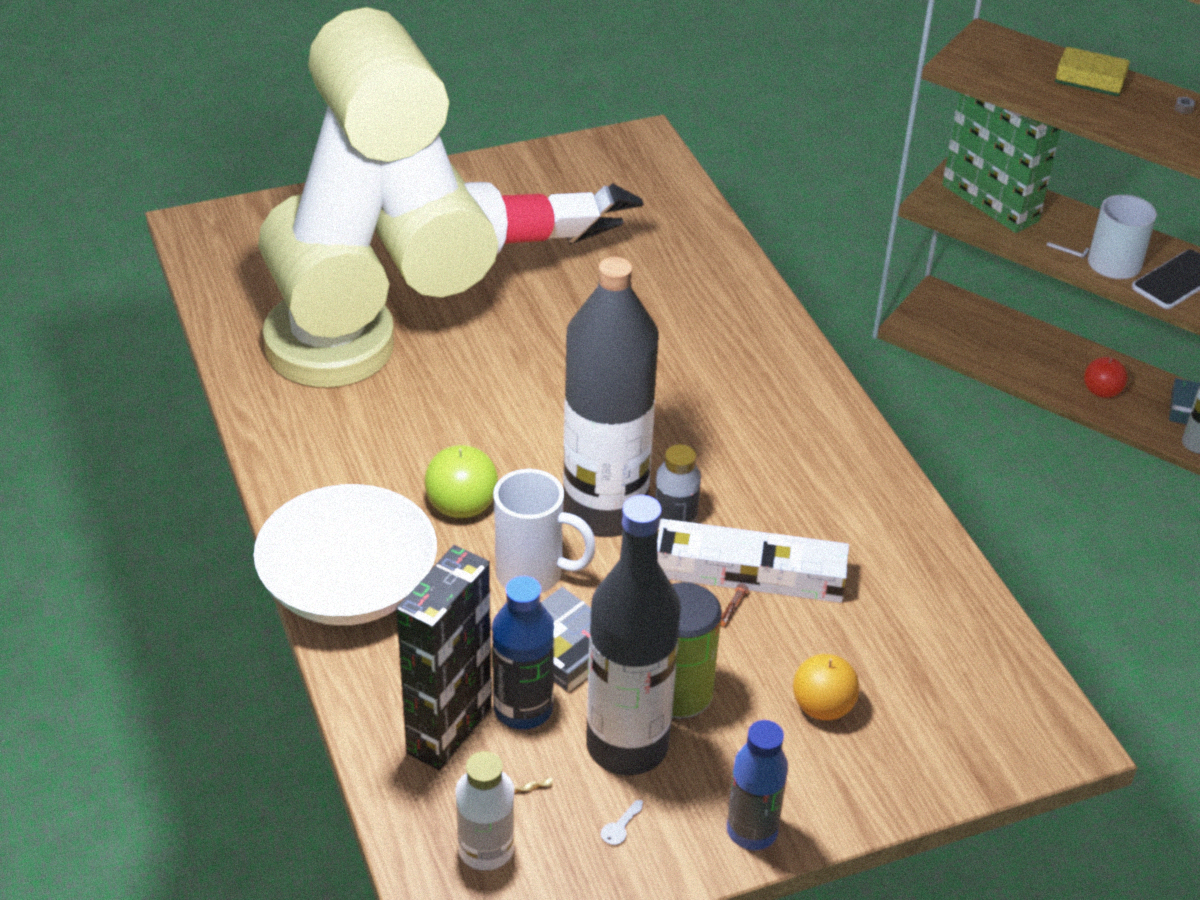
point 761,146 further from lens than the bolt at 734,602
Answer yes or no.
Answer: Yes
From where this photo was taken, how far away is the bottle at 678,485 in feet? Round it. Number only.
Answer: 6
Determine whether point 1084,629 is positioned farther from the camera than point 384,737. Answer yes or no.
Answer: Yes
